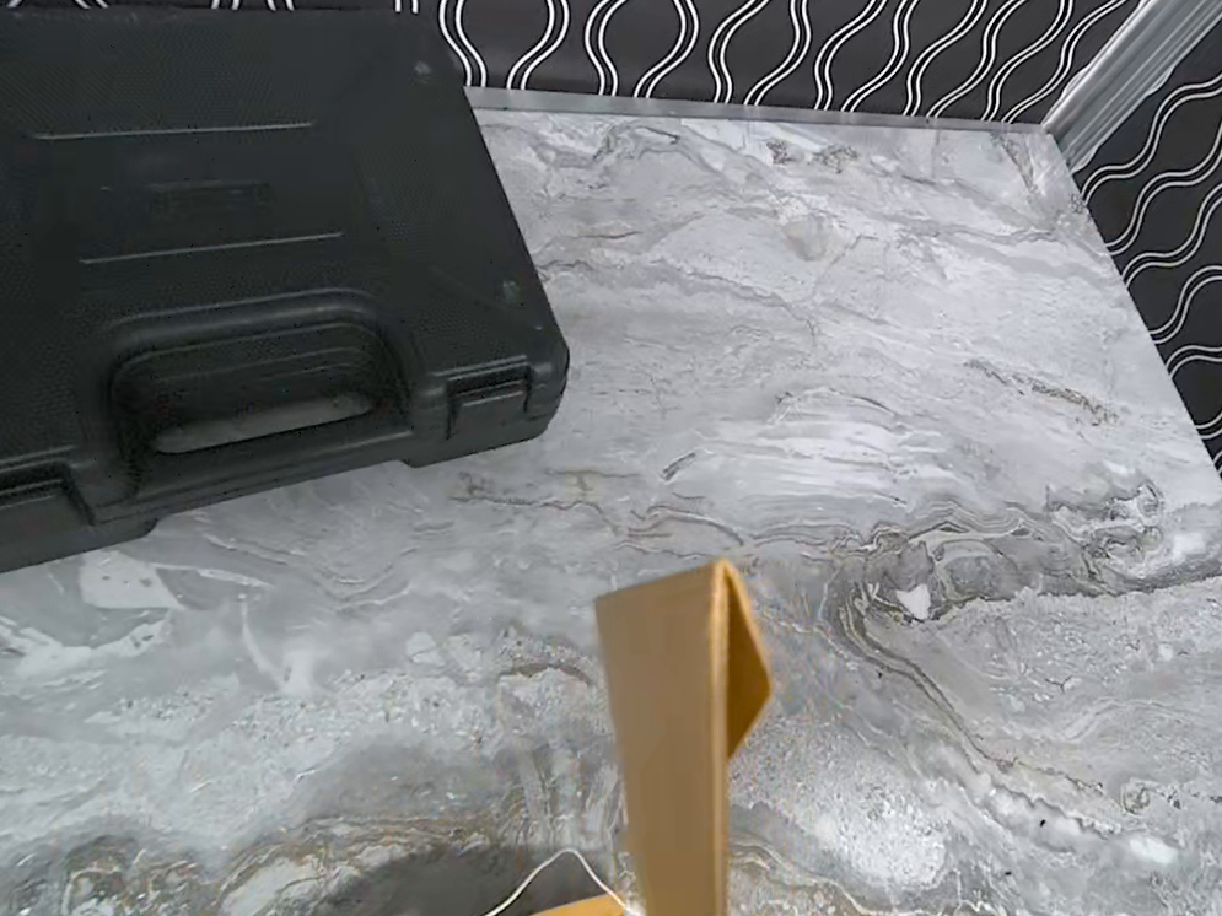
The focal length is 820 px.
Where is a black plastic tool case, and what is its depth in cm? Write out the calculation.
Pixel: (150, 236)
Endpoints: (121, 10), (216, 500)
Apparent size = √((216 − 121)² + (500 − 10)²) = 499 px
Actual size ≈ 18.2 cm
Depth = focal length × actual size ÷ apparent size = 820 × 18.2 ÷ 499 = 29.9 cm
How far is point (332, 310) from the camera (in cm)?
30.1
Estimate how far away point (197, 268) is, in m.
0.286
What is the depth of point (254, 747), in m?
0.301
